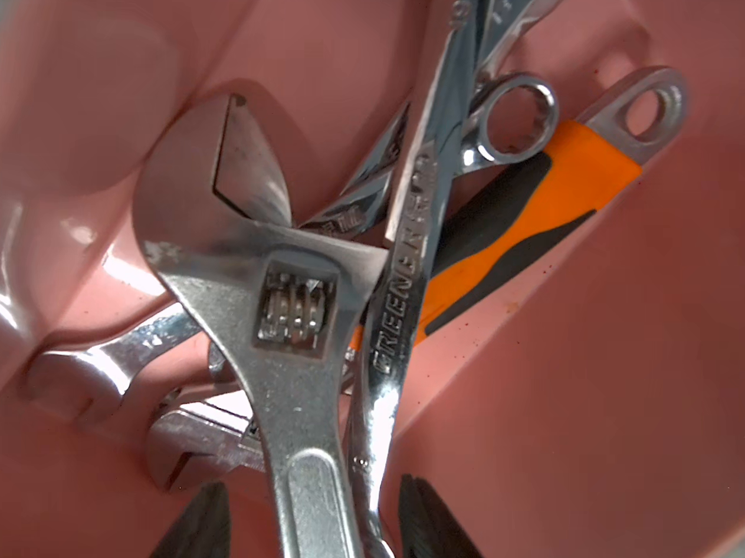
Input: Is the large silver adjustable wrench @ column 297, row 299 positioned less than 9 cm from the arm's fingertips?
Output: yes
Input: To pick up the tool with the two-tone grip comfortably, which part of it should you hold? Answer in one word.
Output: Handle
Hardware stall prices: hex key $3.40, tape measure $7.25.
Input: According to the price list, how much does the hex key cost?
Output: The hex key costs $3.40.
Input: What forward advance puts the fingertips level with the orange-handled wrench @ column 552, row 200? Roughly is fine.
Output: 5 cm
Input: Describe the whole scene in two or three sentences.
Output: Several metal wrenches lie in a pile inside a pinkish container. A big adjustable wrench rests on top, and a tool with an orange and black grip lies partly underneath. Two dark gripper tips show at the bottom edge.
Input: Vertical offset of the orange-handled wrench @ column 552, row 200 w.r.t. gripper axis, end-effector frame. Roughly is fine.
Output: up 5 cm
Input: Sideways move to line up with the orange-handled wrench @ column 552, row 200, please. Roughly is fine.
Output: right 7 cm
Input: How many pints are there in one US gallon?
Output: There are eight pints in one US gallon.
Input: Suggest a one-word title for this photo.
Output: Wrenches
